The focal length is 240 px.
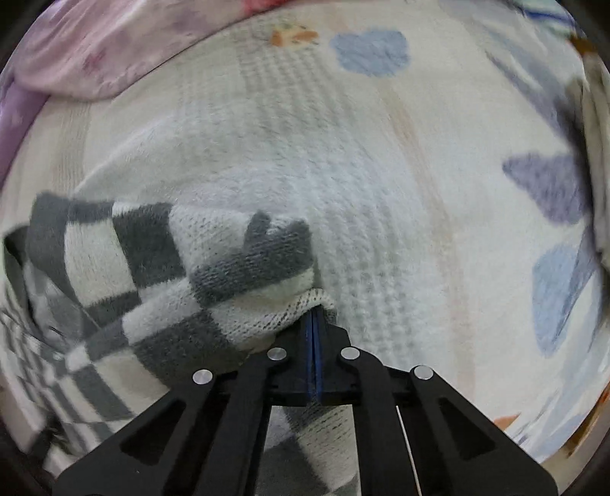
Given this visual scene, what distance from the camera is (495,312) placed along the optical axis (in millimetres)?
104

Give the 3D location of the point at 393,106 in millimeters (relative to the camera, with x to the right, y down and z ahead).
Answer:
(50, -82, 110)

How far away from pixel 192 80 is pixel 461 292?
0.21 meters

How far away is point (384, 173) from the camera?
0.355 feet

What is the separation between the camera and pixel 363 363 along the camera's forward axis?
68 millimetres

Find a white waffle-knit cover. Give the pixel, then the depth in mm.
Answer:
(381, 191), 108 mm

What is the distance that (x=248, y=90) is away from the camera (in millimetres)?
114

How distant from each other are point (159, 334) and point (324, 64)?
6.85 inches

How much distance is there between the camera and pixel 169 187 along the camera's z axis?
0.12 m

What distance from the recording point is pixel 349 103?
0.364 feet

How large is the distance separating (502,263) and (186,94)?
0.23 meters

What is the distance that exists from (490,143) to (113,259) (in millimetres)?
249

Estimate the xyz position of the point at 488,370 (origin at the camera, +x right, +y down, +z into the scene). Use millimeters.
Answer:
(121, 80, 105)

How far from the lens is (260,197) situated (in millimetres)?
112

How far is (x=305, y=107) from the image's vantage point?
0.11 meters
